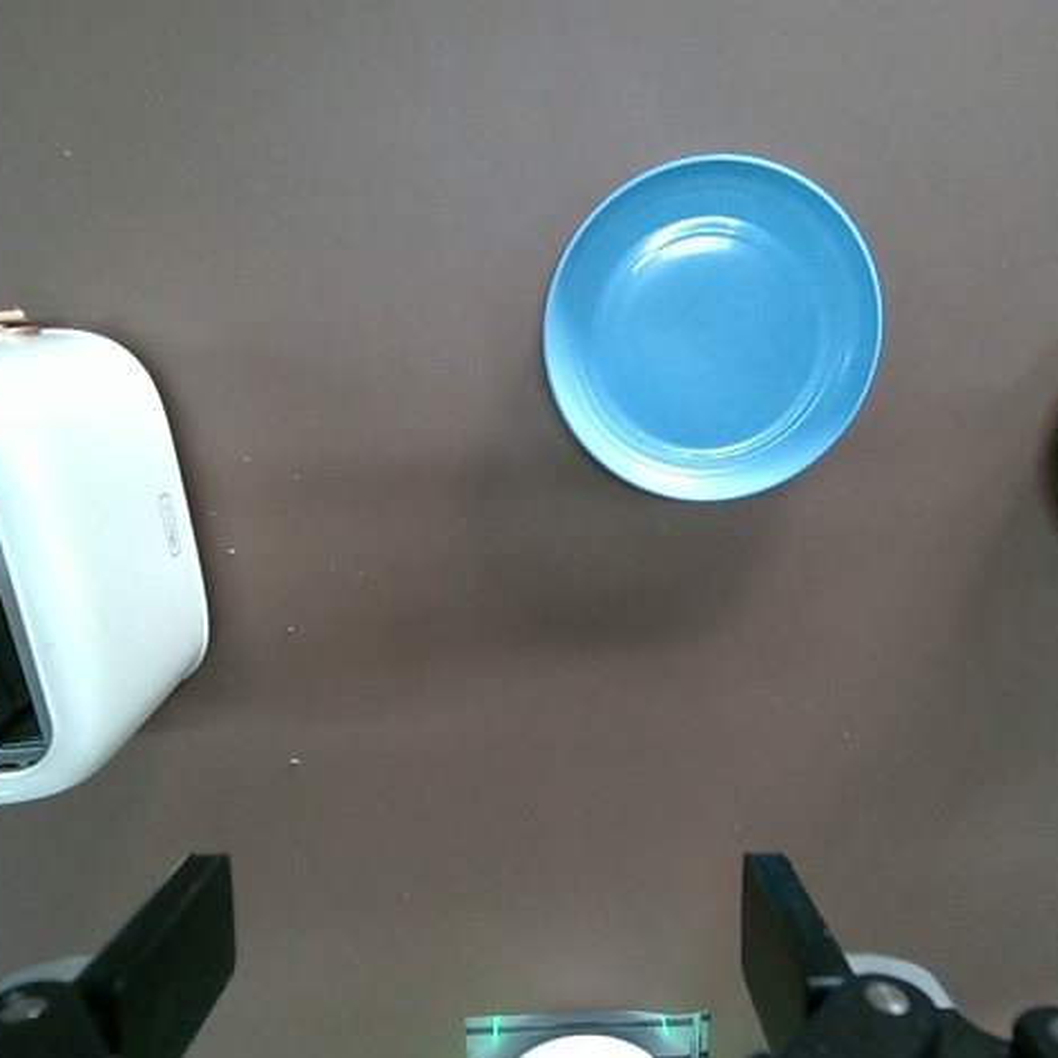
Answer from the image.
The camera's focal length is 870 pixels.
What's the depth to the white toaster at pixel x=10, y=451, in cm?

38.2 centimeters.

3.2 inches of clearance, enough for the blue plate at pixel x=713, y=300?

Nope.

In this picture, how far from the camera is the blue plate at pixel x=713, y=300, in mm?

518 millimeters.

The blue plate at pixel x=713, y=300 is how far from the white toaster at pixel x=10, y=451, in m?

0.380 meters.

